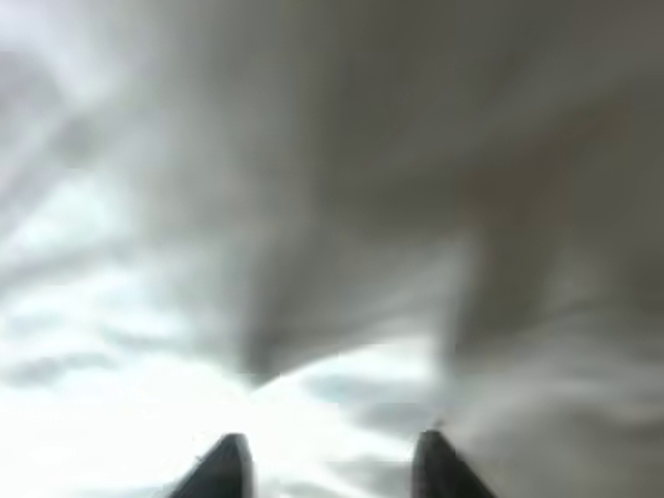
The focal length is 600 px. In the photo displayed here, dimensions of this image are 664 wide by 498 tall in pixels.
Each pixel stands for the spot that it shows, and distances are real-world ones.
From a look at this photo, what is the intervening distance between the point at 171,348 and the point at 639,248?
9.7cm

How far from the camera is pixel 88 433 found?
156mm

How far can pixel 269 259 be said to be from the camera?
4.53 inches

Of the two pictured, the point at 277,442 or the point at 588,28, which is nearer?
the point at 588,28

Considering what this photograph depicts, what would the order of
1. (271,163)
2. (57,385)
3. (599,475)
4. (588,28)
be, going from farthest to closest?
(57,385), (599,475), (271,163), (588,28)

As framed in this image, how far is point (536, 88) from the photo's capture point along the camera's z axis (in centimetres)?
8.9

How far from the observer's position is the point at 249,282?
0.119 meters

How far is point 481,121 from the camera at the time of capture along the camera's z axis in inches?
3.68

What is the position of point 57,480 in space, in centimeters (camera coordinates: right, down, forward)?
(-7.9, 6.7, 17.0)

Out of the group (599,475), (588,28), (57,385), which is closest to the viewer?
(588,28)

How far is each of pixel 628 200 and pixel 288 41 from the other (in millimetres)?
60

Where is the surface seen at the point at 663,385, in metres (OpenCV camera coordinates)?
(0.063, 0.026, 0.112)

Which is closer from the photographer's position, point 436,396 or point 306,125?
point 306,125

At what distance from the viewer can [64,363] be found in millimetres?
143

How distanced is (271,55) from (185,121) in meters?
0.020

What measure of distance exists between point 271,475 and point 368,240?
0.074m

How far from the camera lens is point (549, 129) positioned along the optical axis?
9.2cm

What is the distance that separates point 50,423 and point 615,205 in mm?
145

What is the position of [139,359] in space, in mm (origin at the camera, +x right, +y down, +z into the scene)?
(-45, 26, 137)

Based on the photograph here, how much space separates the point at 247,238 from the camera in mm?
114

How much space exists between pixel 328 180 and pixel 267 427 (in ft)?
0.219

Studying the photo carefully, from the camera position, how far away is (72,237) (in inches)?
4.81

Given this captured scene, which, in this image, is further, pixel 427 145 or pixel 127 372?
pixel 127 372
